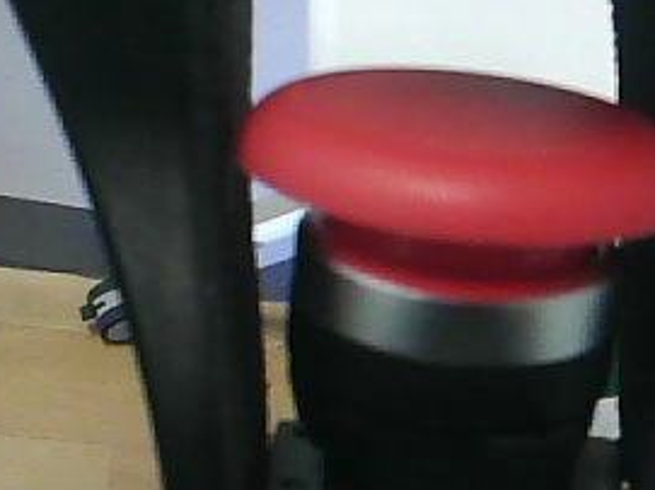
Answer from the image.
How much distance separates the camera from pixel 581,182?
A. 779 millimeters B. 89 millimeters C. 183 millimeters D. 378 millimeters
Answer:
B.
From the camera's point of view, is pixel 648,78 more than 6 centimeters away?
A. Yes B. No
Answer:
A.
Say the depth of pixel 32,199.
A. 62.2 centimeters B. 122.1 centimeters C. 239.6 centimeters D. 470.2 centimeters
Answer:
B.
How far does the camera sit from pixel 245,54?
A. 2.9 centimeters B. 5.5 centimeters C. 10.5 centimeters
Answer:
C.
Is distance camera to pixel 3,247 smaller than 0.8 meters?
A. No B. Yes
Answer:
A.
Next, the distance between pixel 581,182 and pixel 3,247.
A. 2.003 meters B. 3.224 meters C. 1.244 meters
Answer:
C.
